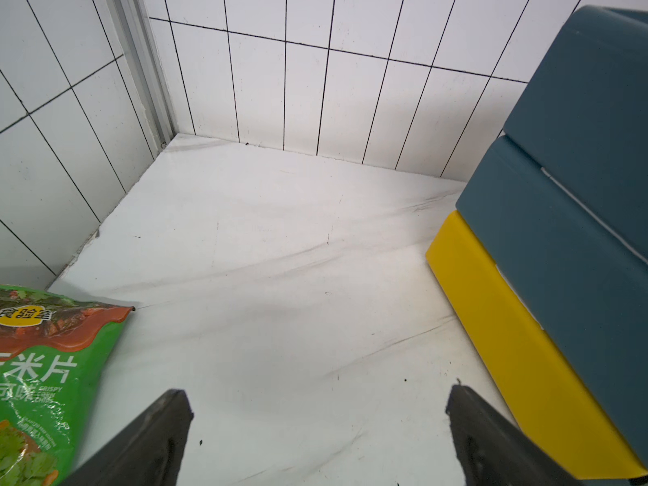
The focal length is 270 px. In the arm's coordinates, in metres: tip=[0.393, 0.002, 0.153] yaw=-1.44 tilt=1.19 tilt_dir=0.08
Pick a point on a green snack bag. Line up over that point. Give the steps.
Green snack bag: pixel (7, 349)
Going straight down, the gripper lands at: (283, 449)
Error right in the image ≈ -0.187 m
Error up in the image ≈ 0.045 m
Image right, in the arm's axes = (cos(yaw), sin(yaw)) = (cos(-1.44), sin(-1.44)) = (0.130, -0.991)
Image up, in the arm's axes = (-sin(yaw), cos(yaw)) = (0.991, 0.130)
Move = error right * image right + error up * image up = -0.187 * (0.130, -0.991) + 0.045 * (0.991, 0.130) = (0.020, 0.191) m
New position = tip + move = (0.393, 0.002) + (0.020, 0.191) = (0.413, 0.193) m
Length of the move = sqrt(0.020^2 + 0.191^2) = 0.192 m
Lined up to begin with (within 0.02 m)? 0.192 >= 0.02, so no
